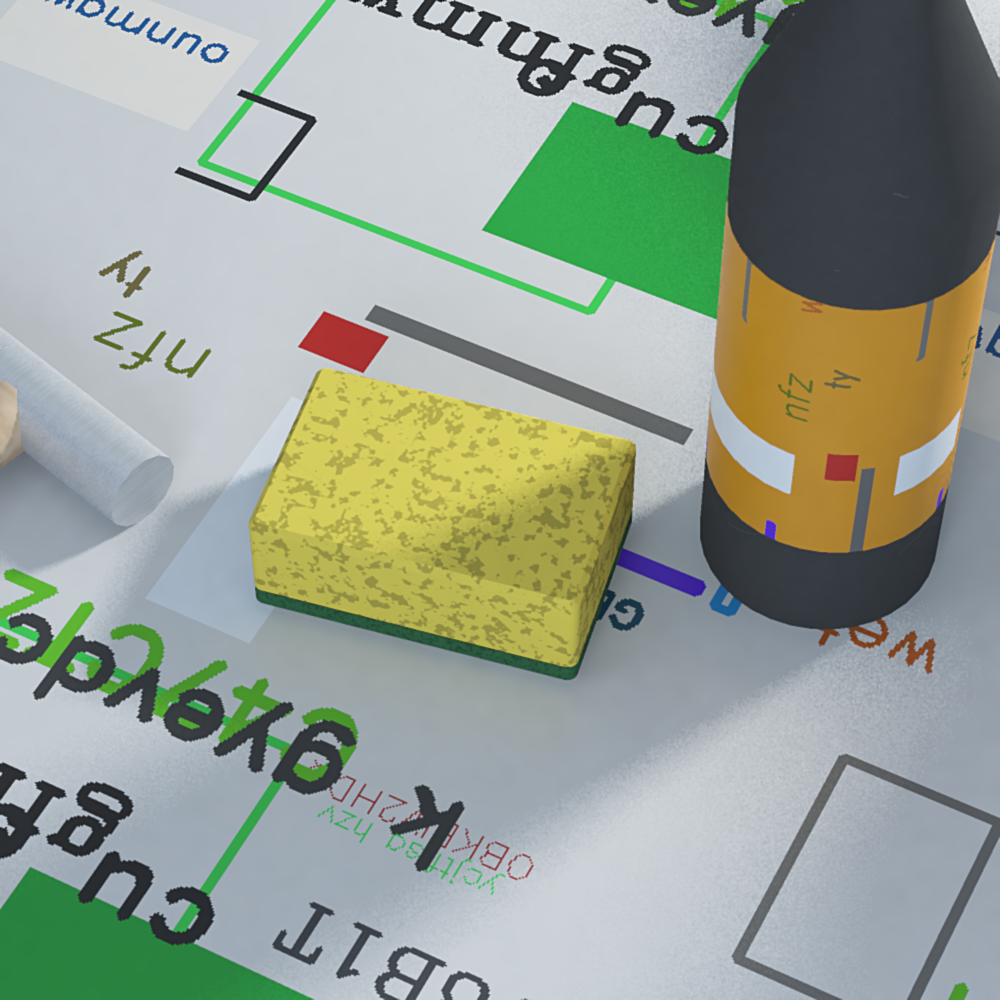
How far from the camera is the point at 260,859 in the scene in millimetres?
915

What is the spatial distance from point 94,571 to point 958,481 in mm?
280

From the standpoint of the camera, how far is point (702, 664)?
0.959m

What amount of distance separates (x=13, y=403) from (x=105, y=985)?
20.3 cm

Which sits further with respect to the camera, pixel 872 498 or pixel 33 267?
pixel 33 267

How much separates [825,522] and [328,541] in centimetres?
15.0

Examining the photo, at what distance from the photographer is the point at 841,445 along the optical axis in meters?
0.895

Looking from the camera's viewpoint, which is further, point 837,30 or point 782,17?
point 782,17

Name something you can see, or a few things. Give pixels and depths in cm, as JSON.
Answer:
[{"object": "sponge", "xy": [444, 522], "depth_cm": 94.3}]

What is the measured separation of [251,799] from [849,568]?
19.4cm

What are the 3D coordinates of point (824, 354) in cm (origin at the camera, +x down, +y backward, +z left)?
(-4.1, -86.6, -9.1)

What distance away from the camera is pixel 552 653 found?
0.945m

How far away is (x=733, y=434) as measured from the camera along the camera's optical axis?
0.920m

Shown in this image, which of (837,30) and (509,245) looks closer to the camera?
(837,30)

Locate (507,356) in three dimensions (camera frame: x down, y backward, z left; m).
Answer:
(-0.048, -1.036, -0.003)

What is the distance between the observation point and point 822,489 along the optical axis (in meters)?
0.912

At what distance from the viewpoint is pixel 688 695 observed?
0.952 m

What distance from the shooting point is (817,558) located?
939mm
